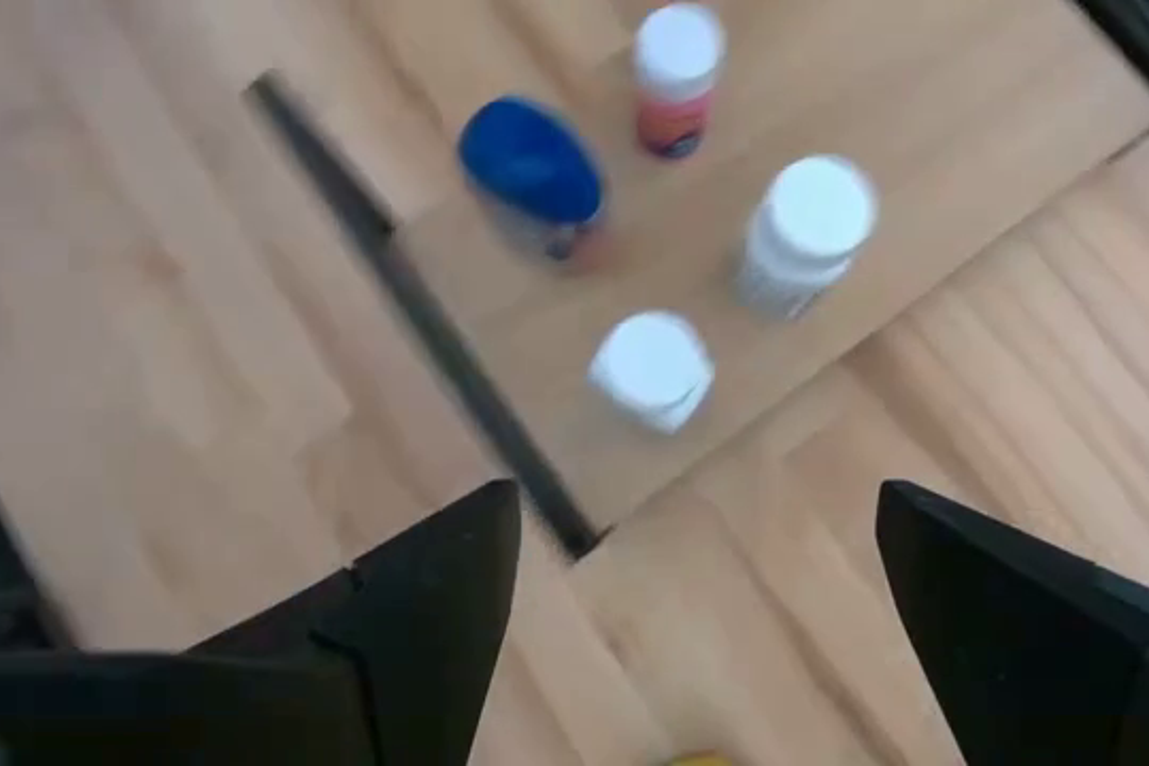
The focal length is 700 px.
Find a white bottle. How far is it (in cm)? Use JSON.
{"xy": [813, 220], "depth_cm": 27.8}
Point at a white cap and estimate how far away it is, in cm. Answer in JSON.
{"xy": [681, 41], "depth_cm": 30.8}
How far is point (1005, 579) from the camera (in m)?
0.075
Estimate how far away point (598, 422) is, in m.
0.357
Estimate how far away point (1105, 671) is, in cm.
6.2
